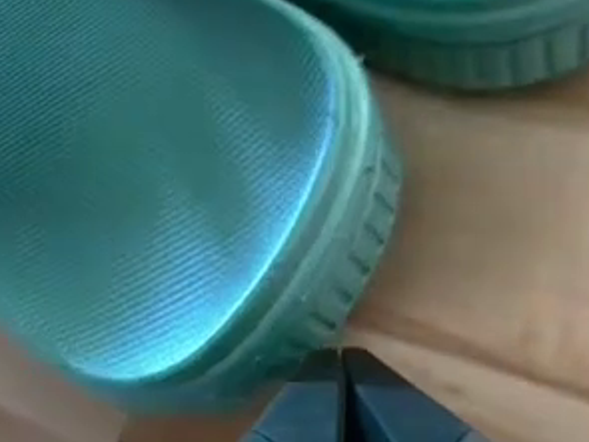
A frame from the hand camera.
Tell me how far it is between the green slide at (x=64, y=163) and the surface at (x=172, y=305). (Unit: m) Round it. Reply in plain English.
The distance from the green slide at (x=64, y=163) to the surface at (x=172, y=305) is 0.04 meters.
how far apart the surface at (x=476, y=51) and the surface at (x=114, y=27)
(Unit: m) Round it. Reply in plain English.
From the surface at (x=476, y=51) to the surface at (x=114, y=27) it is 0.07 meters.
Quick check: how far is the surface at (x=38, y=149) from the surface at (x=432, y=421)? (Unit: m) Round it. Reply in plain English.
A string stretched from the surface at (x=38, y=149) to the surface at (x=432, y=421) would measure 0.10 meters.
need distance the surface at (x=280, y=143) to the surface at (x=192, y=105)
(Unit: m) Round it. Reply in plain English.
The distance separating the surface at (x=280, y=143) and the surface at (x=192, y=105) is roughly 0.02 meters.
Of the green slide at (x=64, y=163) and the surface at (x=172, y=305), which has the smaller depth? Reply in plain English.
Measured from the camera, the closer of the green slide at (x=64, y=163) and the surface at (x=172, y=305) is the surface at (x=172, y=305).
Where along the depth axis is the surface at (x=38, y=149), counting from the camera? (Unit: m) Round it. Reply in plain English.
In this image, the depth of the surface at (x=38, y=149) is roughly 0.13 meters.
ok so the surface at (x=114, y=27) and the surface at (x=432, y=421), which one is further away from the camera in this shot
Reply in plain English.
Comparing how far the surface at (x=114, y=27) and the surface at (x=432, y=421) are from the camera, the farther is the surface at (x=114, y=27).
